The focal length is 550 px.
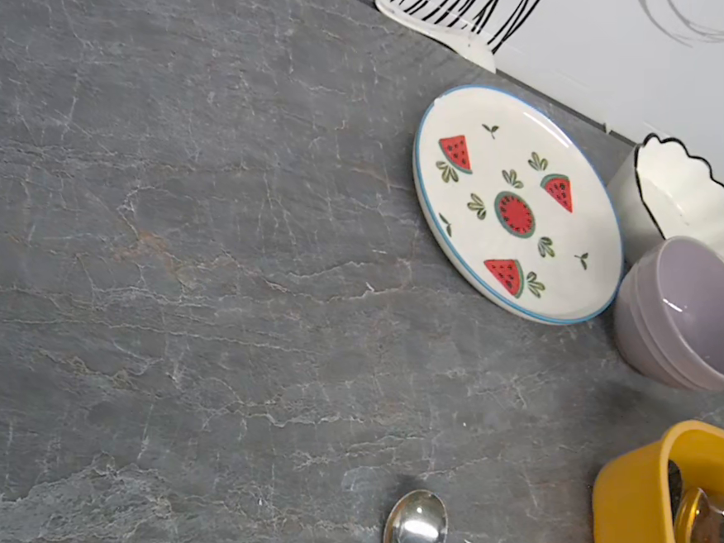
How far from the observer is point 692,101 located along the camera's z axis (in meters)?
0.65

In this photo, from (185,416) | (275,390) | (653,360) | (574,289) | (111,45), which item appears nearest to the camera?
(185,416)

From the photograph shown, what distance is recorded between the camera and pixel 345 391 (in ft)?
1.12

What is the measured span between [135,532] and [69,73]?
0.27 metres

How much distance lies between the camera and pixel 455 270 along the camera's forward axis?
1.425 ft

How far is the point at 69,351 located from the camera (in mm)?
272

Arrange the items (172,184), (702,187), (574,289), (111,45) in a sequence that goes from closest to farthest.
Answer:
(172,184)
(111,45)
(574,289)
(702,187)

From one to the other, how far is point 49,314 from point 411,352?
225 millimetres

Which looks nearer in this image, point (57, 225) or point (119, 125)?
point (57, 225)

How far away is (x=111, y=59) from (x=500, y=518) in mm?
377

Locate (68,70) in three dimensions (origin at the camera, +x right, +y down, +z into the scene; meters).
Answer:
(-0.186, -0.117, 0.350)

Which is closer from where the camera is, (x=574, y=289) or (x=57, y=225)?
(x=57, y=225)

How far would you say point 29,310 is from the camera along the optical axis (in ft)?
0.89

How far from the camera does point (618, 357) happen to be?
0.48m

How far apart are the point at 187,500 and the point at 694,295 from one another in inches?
17.16

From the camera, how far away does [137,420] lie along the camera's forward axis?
0.891 feet

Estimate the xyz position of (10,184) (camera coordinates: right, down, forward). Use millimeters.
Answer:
(-197, -45, 298)

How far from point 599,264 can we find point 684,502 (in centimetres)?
18.5

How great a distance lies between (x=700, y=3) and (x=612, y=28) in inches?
2.75

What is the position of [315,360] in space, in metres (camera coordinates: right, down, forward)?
(-0.030, 0.053, 0.340)

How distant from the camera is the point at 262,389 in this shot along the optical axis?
314 mm

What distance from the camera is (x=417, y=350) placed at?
0.38 meters

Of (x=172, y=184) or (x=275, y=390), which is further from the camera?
(x=172, y=184)
